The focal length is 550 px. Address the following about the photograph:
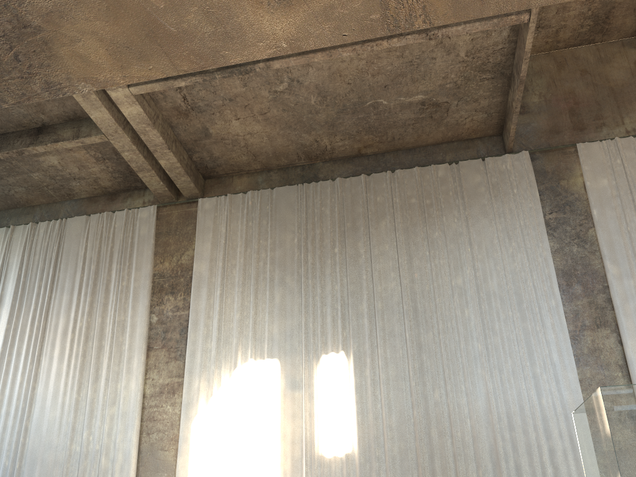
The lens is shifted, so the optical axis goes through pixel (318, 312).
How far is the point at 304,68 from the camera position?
10550 millimetres

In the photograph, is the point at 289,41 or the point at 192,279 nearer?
the point at 289,41

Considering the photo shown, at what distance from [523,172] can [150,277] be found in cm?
866

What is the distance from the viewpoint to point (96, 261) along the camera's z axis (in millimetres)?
13142

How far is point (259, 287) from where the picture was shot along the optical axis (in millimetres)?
12021

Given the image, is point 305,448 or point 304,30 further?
point 305,448

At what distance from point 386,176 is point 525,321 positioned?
450 centimetres

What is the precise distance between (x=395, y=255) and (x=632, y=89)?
6.59 metres

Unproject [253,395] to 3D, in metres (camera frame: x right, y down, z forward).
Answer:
(-1.30, 1.68, 11.08)

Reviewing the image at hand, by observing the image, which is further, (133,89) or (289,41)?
(133,89)

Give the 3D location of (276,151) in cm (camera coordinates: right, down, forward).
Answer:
(-97, -376, 1276)

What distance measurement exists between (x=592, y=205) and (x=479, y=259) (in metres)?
2.55

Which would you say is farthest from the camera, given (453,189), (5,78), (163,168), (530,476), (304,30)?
(163,168)

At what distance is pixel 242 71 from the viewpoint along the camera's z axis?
9.90 metres

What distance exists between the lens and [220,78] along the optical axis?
10.0 meters

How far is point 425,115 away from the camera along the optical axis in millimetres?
11818

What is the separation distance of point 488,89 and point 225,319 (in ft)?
23.9

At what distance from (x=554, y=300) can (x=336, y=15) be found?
28.5ft

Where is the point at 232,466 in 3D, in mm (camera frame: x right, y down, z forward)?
(-1654, 2991, 10570)

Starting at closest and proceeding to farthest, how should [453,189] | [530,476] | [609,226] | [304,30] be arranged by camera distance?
1. [304,30]
2. [530,476]
3. [609,226]
4. [453,189]

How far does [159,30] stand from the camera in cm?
338

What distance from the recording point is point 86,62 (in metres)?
3.59

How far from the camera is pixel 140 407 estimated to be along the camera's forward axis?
11.5 meters
